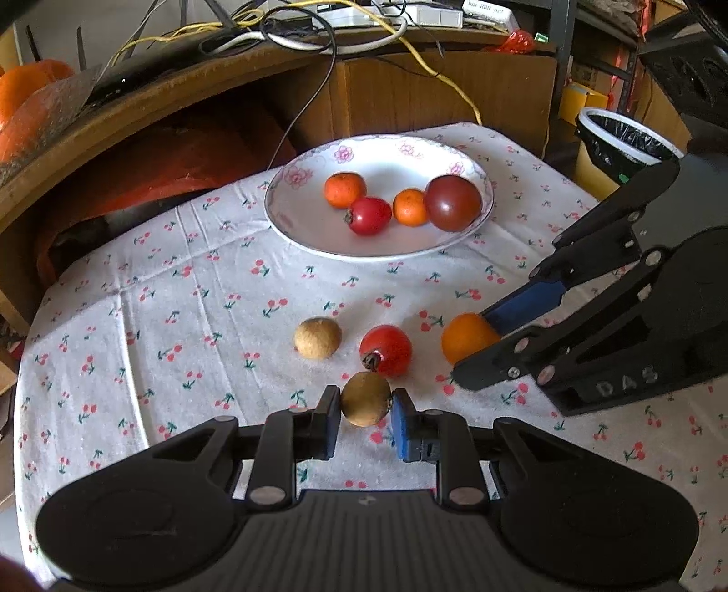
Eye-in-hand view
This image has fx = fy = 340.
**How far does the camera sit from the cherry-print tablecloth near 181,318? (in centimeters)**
About 21.7cm

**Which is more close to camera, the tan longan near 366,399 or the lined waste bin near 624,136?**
The tan longan

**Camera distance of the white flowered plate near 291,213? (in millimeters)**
About 261mm

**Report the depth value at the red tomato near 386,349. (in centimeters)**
About 17.3cm

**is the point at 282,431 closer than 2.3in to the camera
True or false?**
False

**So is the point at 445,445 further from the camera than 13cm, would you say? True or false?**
False

